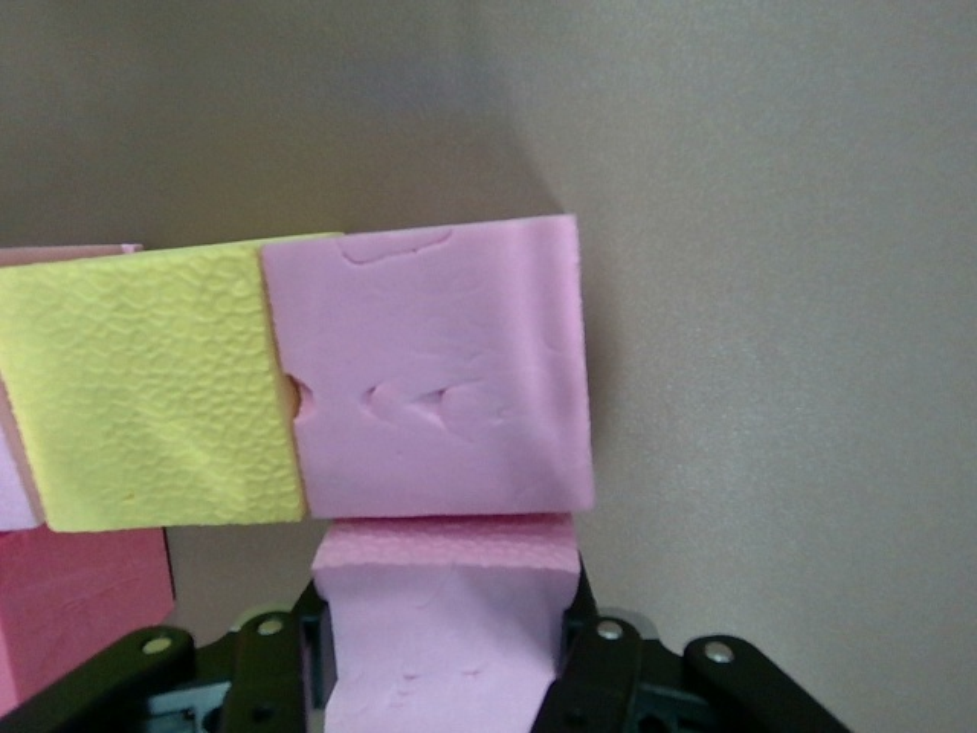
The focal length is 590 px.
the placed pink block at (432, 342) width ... 59 mm
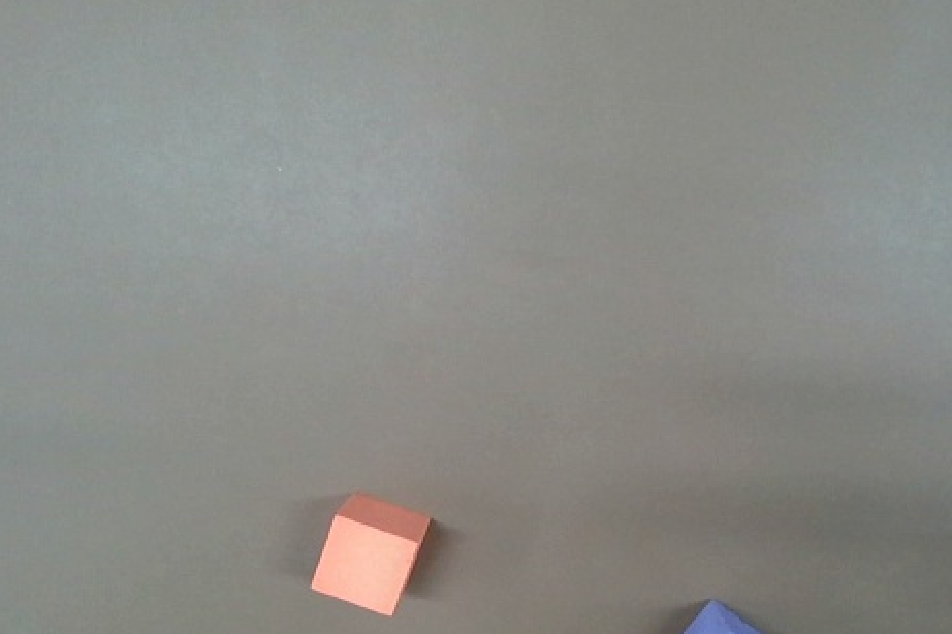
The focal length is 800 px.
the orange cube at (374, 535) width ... 64 mm
